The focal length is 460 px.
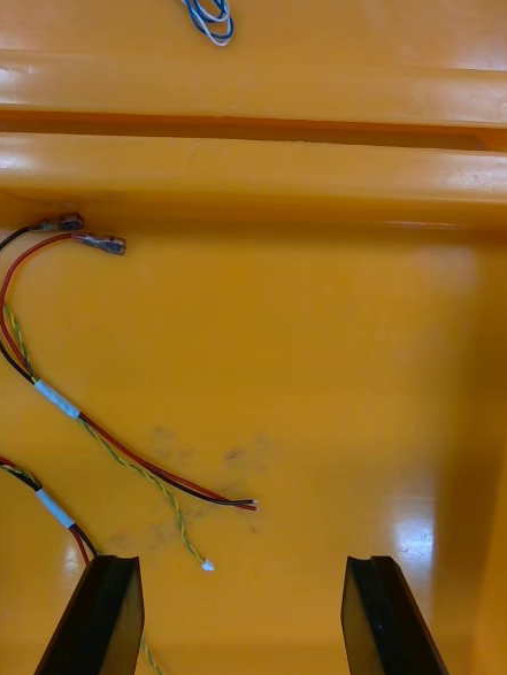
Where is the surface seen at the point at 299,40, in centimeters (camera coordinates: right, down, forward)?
(1.8, -11.8, 18.3)

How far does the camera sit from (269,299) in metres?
0.20

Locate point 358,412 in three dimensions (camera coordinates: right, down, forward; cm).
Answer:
(5.0, 3.6, 21.7)

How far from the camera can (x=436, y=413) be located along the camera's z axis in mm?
220

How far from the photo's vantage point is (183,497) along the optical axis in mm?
220

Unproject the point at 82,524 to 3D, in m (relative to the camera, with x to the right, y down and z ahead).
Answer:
(-0.085, 0.093, 0.220)

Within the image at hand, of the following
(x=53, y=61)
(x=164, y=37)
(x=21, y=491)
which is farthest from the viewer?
(x=21, y=491)

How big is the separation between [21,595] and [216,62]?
25.7 centimetres

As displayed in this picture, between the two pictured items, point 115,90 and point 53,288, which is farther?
point 53,288

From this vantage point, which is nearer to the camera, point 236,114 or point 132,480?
point 236,114

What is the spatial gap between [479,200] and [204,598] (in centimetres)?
22.3

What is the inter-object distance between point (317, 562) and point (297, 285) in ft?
0.47

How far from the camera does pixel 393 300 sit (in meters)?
0.21

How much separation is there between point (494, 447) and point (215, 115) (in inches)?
7.94

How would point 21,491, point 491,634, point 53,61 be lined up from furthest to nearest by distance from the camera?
point 491,634 → point 21,491 → point 53,61

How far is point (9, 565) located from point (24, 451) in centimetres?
6.4

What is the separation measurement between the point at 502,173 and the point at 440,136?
0.070ft

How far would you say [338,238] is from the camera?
0.20 meters

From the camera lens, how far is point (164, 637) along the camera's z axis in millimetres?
237

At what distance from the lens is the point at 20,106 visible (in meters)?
0.12

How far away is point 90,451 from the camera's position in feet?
0.70

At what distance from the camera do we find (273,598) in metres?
0.24
